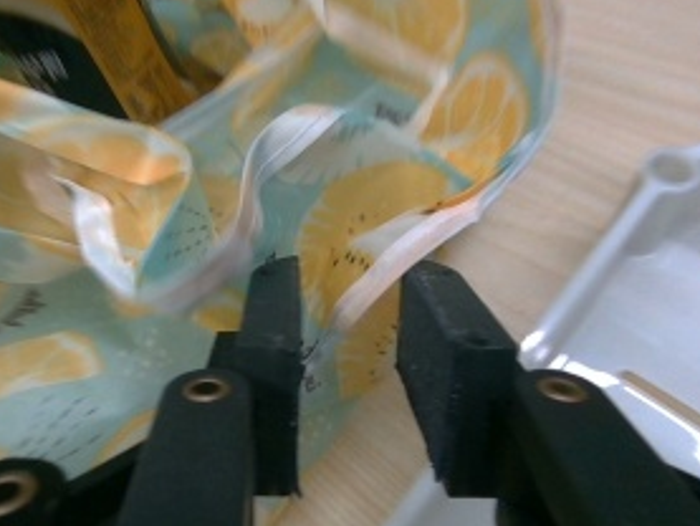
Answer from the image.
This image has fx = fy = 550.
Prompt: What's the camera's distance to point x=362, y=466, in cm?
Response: 17.9 centimeters

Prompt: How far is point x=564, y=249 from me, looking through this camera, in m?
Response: 0.209 meters

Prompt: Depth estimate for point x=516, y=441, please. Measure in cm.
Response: 7.1 centimeters

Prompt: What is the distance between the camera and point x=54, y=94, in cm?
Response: 17.7 centimeters

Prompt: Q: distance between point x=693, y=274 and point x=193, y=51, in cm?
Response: 19.8 centimeters

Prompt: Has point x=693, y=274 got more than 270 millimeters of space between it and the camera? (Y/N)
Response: N

